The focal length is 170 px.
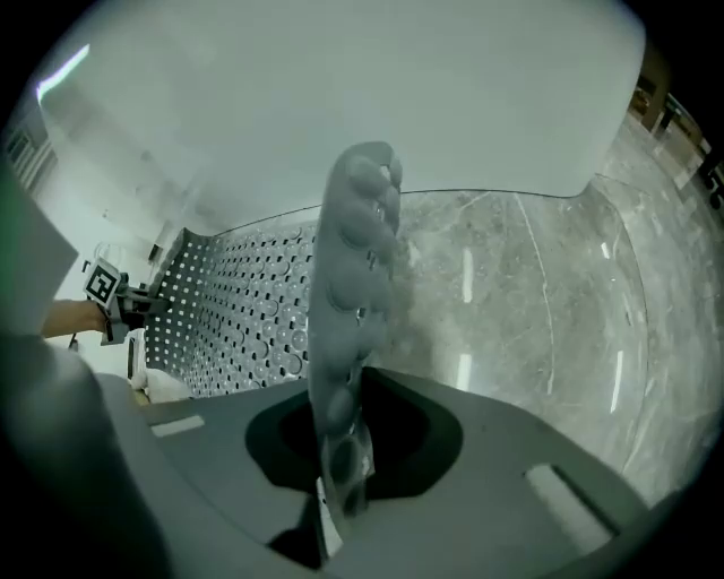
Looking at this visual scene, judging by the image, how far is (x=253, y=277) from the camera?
24.3cm

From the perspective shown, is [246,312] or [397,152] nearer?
[397,152]

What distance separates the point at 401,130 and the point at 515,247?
149mm

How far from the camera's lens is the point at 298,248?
221 mm

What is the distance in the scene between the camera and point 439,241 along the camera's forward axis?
0.15 meters

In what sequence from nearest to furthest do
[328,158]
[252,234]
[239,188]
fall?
[328,158]
[239,188]
[252,234]

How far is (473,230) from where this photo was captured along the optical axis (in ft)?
0.46

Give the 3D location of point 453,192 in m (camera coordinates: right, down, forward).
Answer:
(0.100, -0.104, 0.164)

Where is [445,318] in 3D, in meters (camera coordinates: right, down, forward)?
(0.067, 0.026, 0.130)

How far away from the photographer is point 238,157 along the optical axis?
168mm

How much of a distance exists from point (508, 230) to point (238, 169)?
13.47 inches

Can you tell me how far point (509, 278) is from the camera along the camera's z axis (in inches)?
4.68

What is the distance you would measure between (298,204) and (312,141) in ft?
0.36

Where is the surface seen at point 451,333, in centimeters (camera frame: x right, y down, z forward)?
(7.1, 3.7, 12.5)

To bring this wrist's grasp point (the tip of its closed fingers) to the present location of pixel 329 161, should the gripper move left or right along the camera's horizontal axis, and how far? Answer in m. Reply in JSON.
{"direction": "left", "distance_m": 0.031}

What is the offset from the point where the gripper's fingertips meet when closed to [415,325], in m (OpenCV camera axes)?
(0.051, -0.021, 0.031)

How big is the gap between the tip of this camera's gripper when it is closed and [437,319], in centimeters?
7.7

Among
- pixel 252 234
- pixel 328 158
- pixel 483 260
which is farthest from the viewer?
pixel 252 234

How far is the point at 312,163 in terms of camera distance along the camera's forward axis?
174 mm

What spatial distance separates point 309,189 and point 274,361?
0.23 meters

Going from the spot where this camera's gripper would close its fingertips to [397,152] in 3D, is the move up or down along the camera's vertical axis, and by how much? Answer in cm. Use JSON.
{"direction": "up", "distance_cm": 18.9}

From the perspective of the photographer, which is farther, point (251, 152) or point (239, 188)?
point (239, 188)

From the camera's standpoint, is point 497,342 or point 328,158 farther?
point 328,158

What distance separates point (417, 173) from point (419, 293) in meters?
0.13

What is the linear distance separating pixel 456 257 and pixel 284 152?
0.725 ft

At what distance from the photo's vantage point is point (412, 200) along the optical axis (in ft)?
0.59

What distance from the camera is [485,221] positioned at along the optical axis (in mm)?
139
